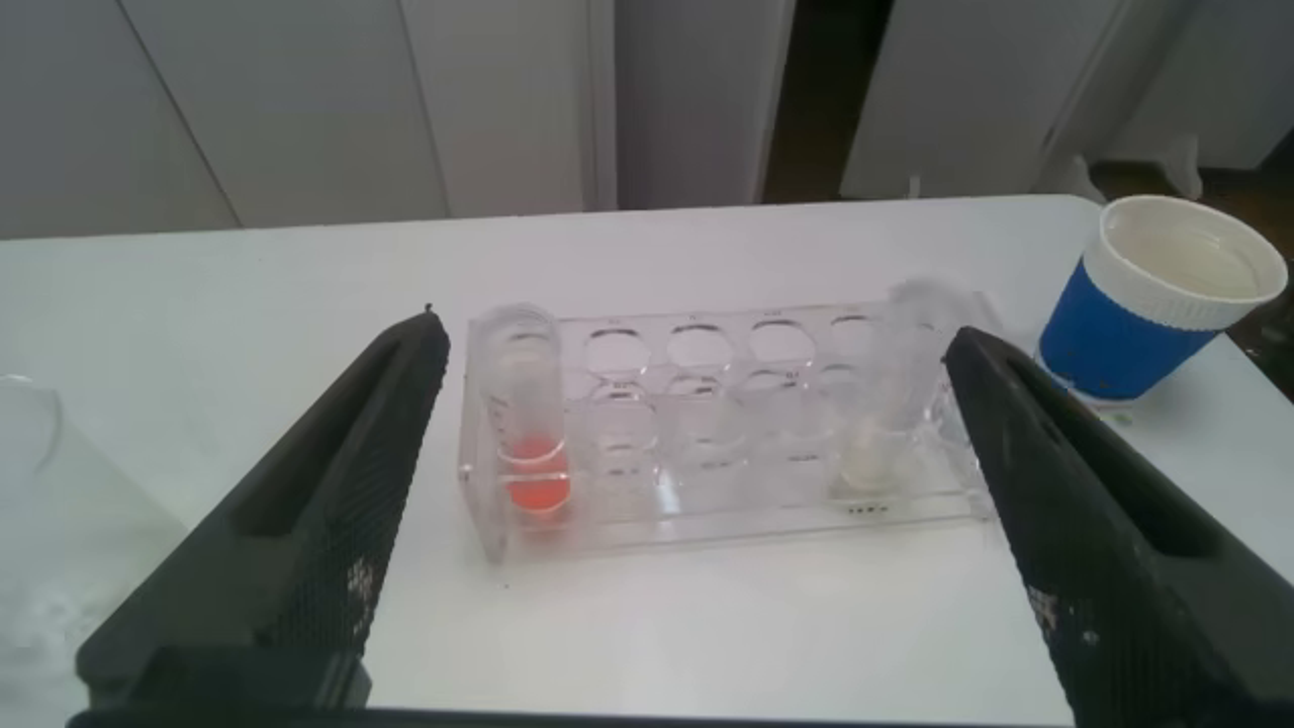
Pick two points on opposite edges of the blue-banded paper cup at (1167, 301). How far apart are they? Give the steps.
Actual span ≈ 10.0 cm
Edge pixels: (1118, 400), (1212, 211)
Span in pixels = √((1212 − 1118)² + (400 − 211)²) = 211 px
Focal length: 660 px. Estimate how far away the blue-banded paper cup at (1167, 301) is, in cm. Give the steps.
Depth = focal length × actual span ÷ span in pixels = 660 × 10.0 ÷ 211 = 31.3 cm
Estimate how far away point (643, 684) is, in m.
0.254
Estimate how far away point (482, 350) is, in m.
0.278
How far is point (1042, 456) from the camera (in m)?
0.094
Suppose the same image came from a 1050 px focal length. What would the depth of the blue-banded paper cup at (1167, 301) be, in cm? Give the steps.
Depth = focal length × actual span ÷ span in pixels = 1050 × 10.0 ÷ 211 = 49.8 cm
